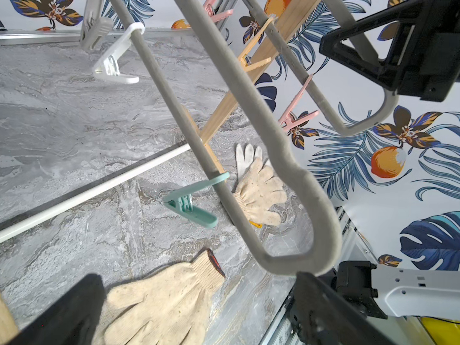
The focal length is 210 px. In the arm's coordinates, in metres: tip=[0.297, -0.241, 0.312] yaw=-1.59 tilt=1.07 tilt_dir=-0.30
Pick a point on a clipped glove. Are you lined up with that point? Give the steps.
Clipped glove: pixel (170, 297)
Spot straight below the gripper: (113, 295)
Offset right in the image ≈ 0.089 m
Offset up in the image ≈ -0.003 m
Image right, in the arm's axes = (cos(yaw), sin(yaw)) = (cos(-1.59), sin(-1.59)) = (-0.019, -1.000)
Image up, in the arm's axes = (-sin(yaw), cos(yaw)) = (1.000, -0.019)
Move = offset right * image right + offset up * image up = 0.089 * (-0.019, -1.000) + (-0.003) * (1.000, -0.019) = (-0.005, -0.089) m
Goal = tip + move = (0.297, -0.241) + (-0.005, -0.089) = (0.292, -0.330) m
Length of the move = sqrt((-0.005)^2 + (-0.089)^2) = 0.089 m
Lined up (within 0.02 m)? 0.089 >= 0.02, so no
